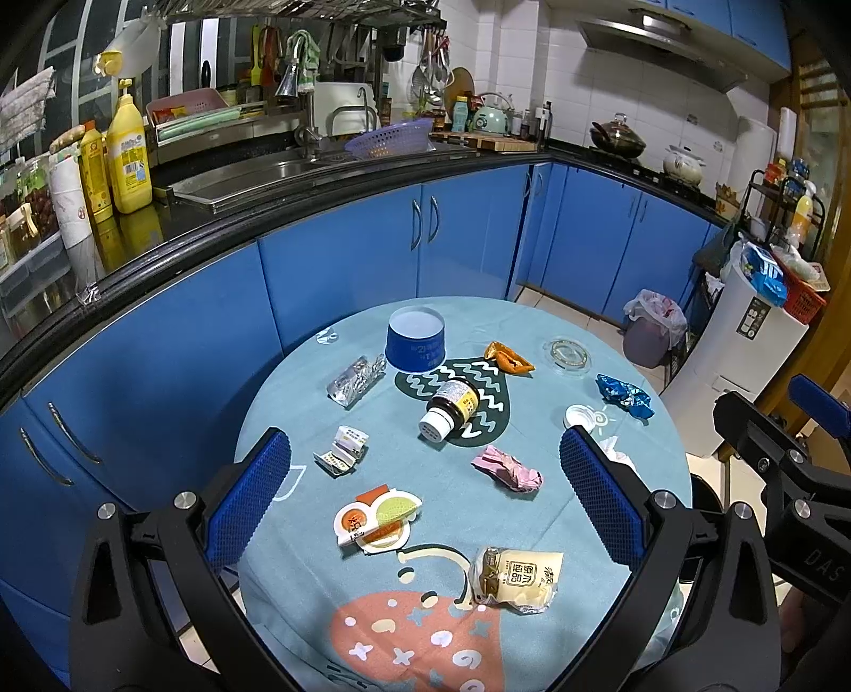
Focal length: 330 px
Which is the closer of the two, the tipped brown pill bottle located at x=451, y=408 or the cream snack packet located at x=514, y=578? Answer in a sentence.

Comparing the tipped brown pill bottle located at x=451, y=408 with the cream snack packet located at x=514, y=578, the nearer to the camera is the cream snack packet.

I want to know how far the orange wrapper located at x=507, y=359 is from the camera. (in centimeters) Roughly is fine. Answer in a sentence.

The depth of the orange wrapper located at x=507, y=359 is 43 centimeters.

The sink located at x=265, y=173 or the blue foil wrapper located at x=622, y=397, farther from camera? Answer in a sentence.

Out of the sink located at x=265, y=173 and the blue foil wrapper located at x=622, y=397, the one further from the camera is the sink.

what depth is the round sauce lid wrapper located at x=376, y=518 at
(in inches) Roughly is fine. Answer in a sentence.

From where the picture was taken, the round sauce lid wrapper located at x=376, y=518 is about 9 inches away.

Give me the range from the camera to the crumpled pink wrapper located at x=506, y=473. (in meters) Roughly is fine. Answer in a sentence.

The crumpled pink wrapper located at x=506, y=473 lies at roughly 0.29 meters from the camera.

